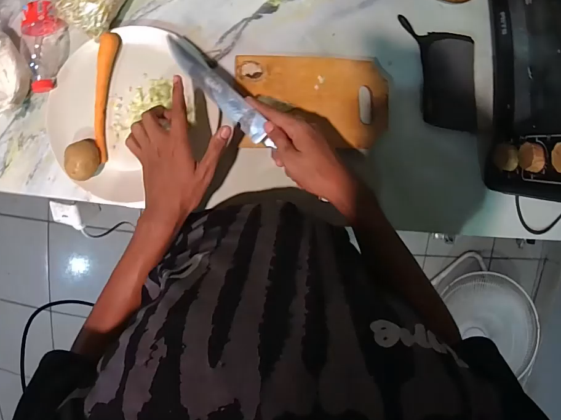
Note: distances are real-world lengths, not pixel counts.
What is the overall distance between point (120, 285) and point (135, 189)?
15.6cm

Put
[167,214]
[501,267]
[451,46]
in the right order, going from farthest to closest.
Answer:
1. [501,267]
2. [451,46]
3. [167,214]

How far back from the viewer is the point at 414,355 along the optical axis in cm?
23.7

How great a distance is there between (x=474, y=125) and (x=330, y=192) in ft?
1.170

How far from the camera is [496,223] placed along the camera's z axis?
608 mm

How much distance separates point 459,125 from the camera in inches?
22.63

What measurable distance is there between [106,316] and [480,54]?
715mm

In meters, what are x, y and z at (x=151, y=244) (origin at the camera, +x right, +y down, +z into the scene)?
(-0.151, 0.042, 0.426)

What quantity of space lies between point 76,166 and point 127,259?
5.95 inches

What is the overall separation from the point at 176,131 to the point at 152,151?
0.039 metres

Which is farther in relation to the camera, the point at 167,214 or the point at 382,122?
the point at 382,122

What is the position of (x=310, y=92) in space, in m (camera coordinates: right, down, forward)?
(0.044, -0.168, 0.525)

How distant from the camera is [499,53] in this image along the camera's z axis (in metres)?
0.547

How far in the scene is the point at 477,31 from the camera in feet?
1.853

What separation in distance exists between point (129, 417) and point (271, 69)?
1.529 ft

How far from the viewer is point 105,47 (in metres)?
0.458

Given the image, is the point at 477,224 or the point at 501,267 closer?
the point at 477,224

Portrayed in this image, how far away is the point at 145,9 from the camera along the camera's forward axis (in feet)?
1.600

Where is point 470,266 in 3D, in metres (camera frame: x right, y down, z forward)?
(0.905, 0.273, 1.628)

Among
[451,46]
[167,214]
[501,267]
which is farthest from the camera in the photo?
[501,267]

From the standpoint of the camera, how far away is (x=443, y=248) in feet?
5.264

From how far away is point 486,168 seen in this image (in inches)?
23.70
